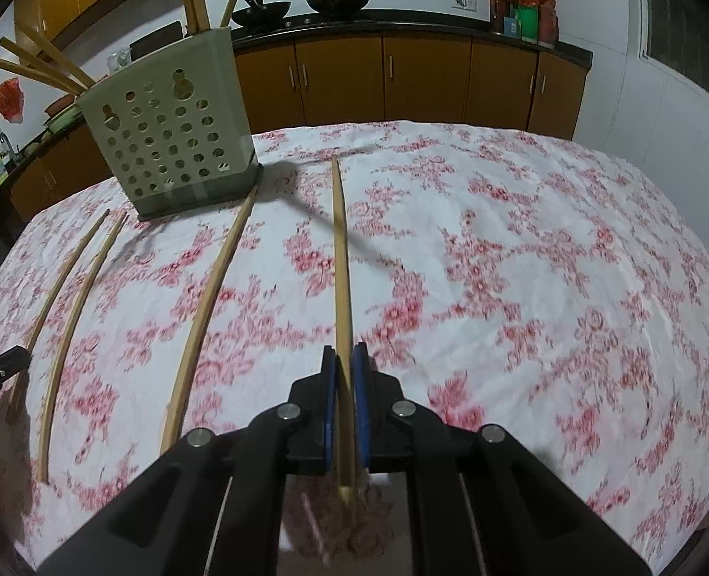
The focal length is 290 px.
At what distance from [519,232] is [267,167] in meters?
0.227

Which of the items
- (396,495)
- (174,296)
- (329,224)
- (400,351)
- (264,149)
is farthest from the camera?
(264,149)

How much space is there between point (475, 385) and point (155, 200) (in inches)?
11.07

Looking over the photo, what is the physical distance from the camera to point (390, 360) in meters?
0.131

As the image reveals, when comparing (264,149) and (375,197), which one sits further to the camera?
(264,149)

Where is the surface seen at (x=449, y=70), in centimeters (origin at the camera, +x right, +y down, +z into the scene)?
(45.0, -99.5, 100.3)

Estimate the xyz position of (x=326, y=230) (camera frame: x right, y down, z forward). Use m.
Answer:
(-0.019, -0.038, 0.191)

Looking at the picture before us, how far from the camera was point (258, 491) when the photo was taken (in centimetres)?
4.7

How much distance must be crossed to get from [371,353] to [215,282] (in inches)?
4.13

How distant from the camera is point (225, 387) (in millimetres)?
124

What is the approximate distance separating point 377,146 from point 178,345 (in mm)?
252

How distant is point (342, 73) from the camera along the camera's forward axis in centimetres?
102.9

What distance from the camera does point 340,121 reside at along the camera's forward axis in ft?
3.999

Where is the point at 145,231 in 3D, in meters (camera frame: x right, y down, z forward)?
(-0.189, -0.051, 0.210)

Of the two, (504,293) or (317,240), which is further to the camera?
(317,240)

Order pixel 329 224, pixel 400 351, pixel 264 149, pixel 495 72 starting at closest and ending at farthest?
pixel 400 351, pixel 329 224, pixel 264 149, pixel 495 72

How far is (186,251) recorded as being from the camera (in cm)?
18.7

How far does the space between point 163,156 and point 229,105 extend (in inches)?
2.77

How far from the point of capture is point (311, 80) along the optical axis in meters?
1.045

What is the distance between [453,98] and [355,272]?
1.397 m

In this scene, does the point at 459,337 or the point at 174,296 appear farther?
the point at 174,296

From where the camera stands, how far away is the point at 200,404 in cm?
11.8

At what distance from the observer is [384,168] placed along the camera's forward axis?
0.242 metres
